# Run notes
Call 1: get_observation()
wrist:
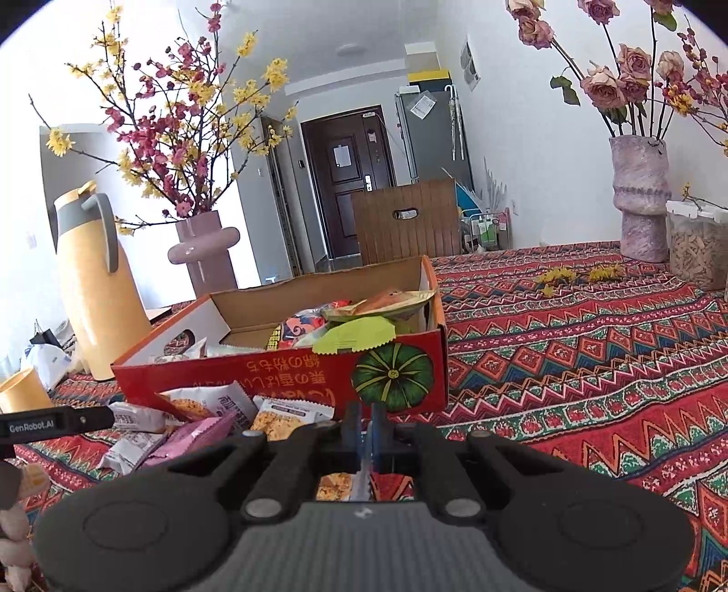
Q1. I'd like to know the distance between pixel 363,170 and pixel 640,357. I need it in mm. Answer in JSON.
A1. {"result_mm": 4721}

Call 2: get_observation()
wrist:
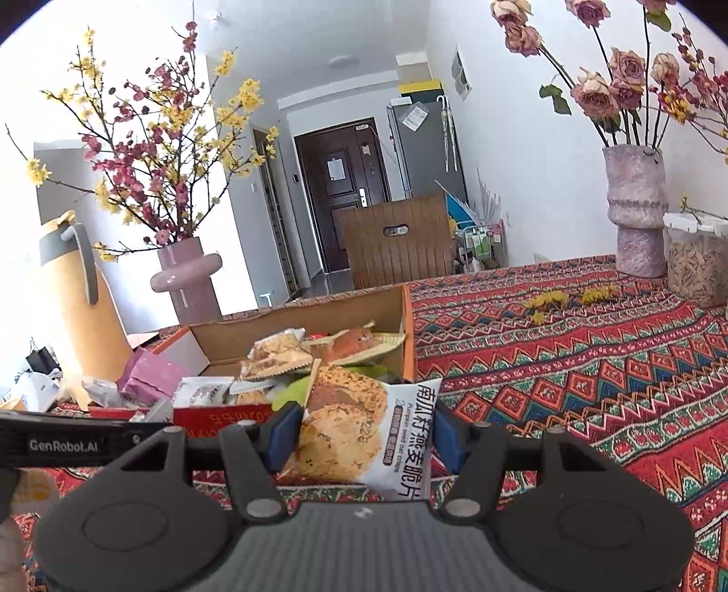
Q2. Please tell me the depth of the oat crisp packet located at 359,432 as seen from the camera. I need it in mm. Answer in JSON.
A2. {"result_mm": 120}

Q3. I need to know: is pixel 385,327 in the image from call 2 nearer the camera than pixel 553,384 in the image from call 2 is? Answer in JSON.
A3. {"result": false}

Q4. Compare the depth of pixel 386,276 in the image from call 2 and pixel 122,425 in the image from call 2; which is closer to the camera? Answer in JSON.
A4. {"result": "pixel 122,425 in the image from call 2"}

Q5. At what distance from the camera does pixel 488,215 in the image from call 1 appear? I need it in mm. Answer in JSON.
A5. {"result_mm": 1871}

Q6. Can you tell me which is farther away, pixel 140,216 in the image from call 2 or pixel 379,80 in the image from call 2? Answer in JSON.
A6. {"result": "pixel 379,80 in the image from call 2"}

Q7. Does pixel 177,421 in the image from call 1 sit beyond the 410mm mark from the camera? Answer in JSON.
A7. {"result": false}

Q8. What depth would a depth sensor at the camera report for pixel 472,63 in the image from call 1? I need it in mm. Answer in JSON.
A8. {"result_mm": 1624}

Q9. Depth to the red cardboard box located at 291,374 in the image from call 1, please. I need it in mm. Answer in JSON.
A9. {"result_mm": 242}

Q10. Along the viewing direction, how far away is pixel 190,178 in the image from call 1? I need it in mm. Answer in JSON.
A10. {"result_mm": 496}

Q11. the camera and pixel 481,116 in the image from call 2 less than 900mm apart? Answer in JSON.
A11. {"result": false}

